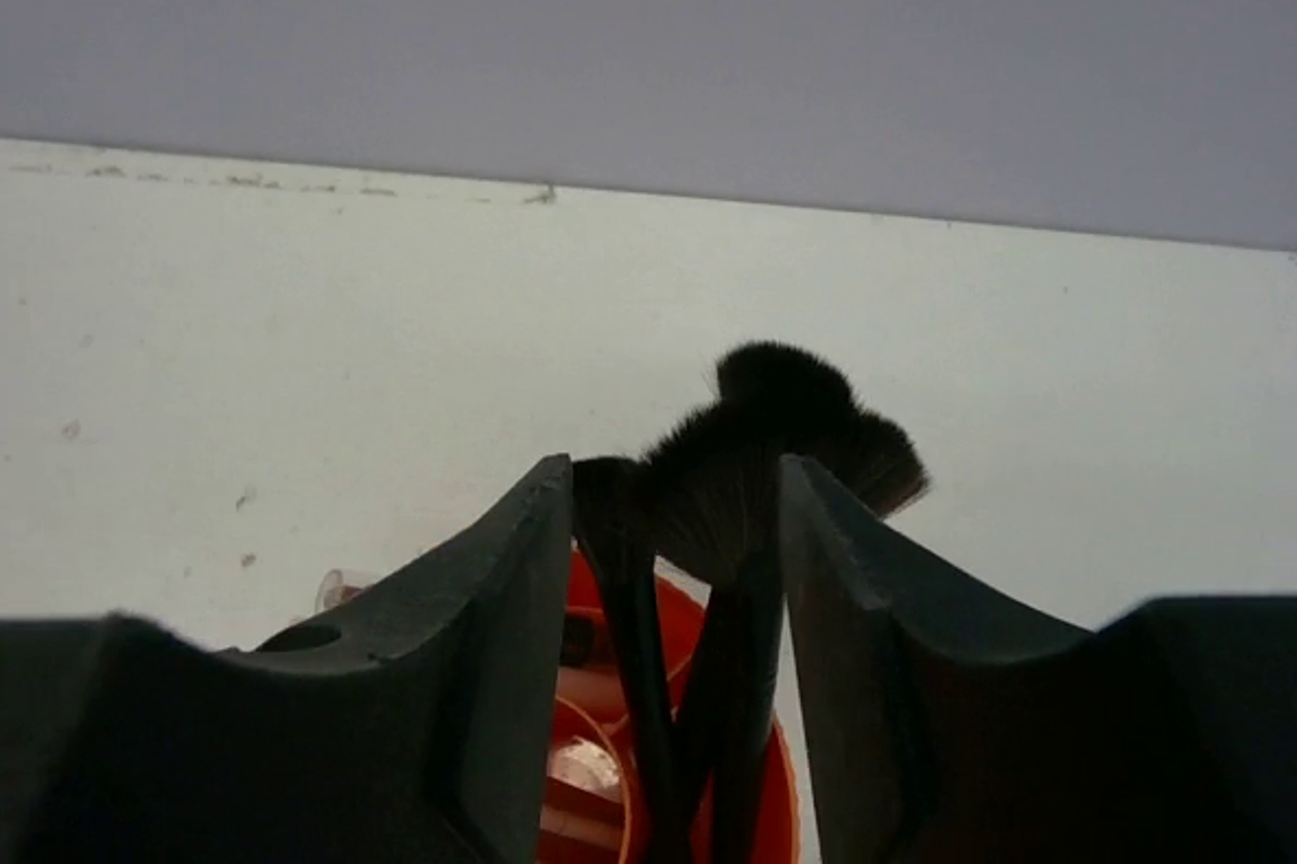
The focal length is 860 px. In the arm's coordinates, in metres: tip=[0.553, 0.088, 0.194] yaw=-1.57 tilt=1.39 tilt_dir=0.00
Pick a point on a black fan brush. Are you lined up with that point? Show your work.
Black fan brush: pixel (705, 504)
Where the gripper would land if it went straight down: (678, 689)
Offset right in the image ≈ 0.006 m
Offset up in the image ≈ 0.010 m
Image right, in the arm's axes = (cos(yaw), sin(yaw)) = (cos(-1.57), sin(-1.57)) = (0.001, -1.000)
Image up, in the arm's axes = (-sin(yaw), cos(yaw)) = (1.000, 0.001)
Move = offset right × image right + offset up × image up = 0.006 × (0.001, -1.000) + 0.010 × (1.000, 0.001) = (0.010, -0.006) m
Goal = tip + move = (0.553, 0.088) + (0.010, -0.006) = (0.563, 0.082) m
Distance to move = √(0.010² + (-0.006)²) = 0.012 m
Lined up (within 0.02 m)? 0.012 < 0.02, so yes
